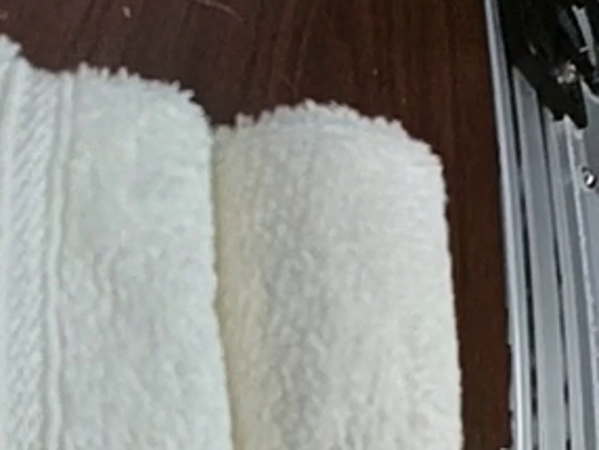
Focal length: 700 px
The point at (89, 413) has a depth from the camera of 2.7 in.
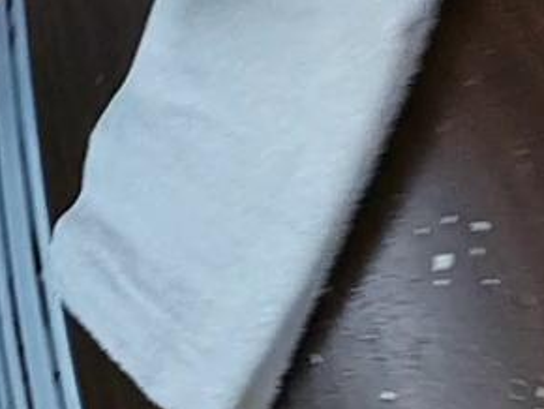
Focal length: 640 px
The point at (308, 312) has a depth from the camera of 7.9 in.
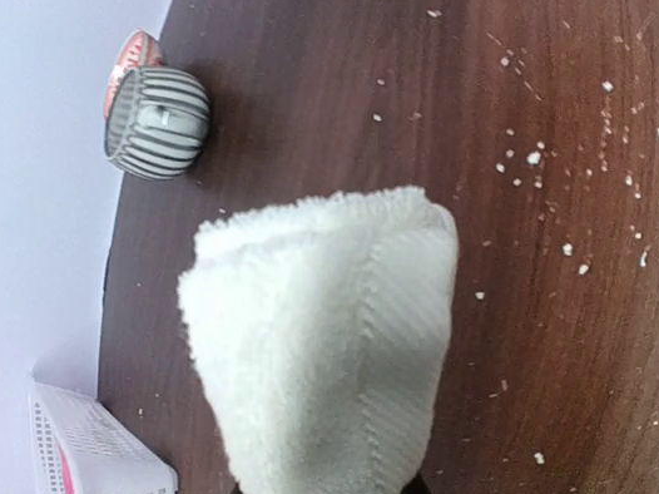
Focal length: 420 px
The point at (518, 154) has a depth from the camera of 6.4 in.
